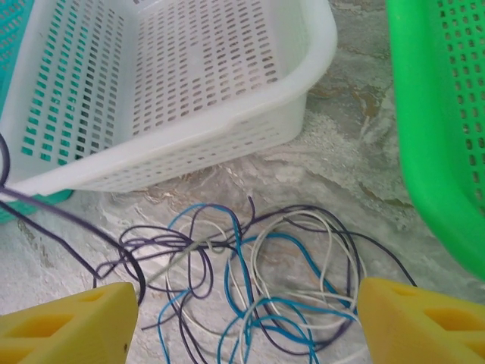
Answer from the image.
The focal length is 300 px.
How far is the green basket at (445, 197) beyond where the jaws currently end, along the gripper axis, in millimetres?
25 millimetres

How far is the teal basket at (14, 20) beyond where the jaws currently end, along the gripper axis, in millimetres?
274 millimetres

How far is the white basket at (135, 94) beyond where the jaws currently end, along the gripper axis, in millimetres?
293 millimetres

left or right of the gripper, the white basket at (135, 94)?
left

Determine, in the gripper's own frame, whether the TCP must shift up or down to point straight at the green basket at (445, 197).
up

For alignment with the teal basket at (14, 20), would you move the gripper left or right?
left

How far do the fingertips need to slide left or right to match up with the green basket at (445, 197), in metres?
right 0.073 metres

